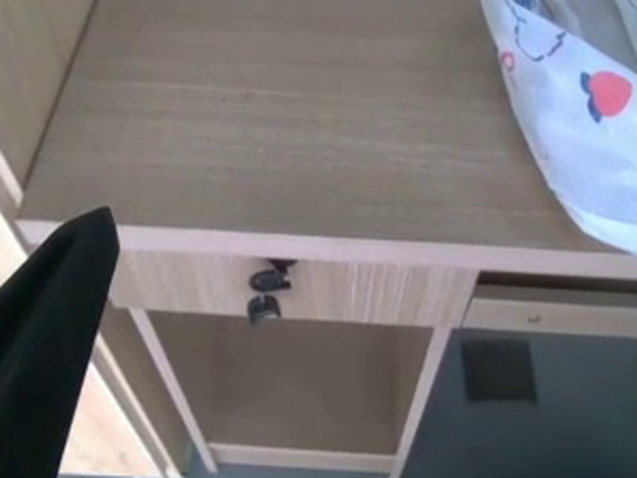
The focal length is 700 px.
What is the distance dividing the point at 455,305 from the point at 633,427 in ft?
2.383

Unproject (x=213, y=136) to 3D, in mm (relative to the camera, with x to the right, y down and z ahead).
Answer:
(-75, -73, 507)

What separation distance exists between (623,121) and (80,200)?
34.2 centimetres

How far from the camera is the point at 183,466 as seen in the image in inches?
40.25

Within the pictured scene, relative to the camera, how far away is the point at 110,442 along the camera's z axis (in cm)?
85.3

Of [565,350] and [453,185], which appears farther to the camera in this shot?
[565,350]

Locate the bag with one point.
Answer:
(623, 52)

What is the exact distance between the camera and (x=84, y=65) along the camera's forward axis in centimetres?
54.5

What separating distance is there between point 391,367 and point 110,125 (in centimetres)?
63.7

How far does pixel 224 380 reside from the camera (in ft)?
3.308

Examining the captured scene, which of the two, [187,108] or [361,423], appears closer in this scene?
[187,108]

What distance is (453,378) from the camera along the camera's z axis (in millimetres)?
1159

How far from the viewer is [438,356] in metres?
0.671

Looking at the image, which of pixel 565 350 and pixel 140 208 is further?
pixel 565 350

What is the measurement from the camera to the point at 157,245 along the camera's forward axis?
1.544 ft

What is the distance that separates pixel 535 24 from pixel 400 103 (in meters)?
0.129

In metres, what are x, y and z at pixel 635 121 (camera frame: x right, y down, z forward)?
(0.180, -0.066, 0.400)

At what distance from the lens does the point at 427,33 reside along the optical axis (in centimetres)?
57.6
